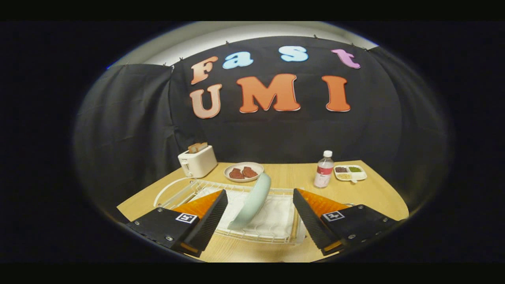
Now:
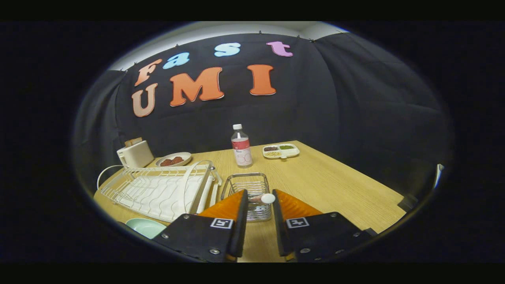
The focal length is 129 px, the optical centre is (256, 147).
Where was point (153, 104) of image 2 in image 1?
[219, 107]
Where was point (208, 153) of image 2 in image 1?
[278, 166]
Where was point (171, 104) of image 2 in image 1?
[241, 110]
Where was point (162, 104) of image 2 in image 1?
[228, 108]
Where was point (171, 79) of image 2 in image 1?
[238, 81]
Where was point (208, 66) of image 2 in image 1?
[278, 71]
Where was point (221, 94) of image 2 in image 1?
[298, 106]
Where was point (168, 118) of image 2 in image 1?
[235, 123]
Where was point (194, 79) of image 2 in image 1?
[266, 85]
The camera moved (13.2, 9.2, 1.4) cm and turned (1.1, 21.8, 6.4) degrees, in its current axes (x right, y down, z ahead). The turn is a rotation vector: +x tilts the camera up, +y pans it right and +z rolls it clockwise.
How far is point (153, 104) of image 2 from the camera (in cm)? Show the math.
Same point in image 1: (219, 107)
Lens distortion: too large to triangulate
Depth by eye ≈ 59.4 cm
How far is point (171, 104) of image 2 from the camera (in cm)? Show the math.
Same point in image 1: (241, 110)
Lens distortion: too large to triangulate
Depth by eye ≈ 61.6 cm
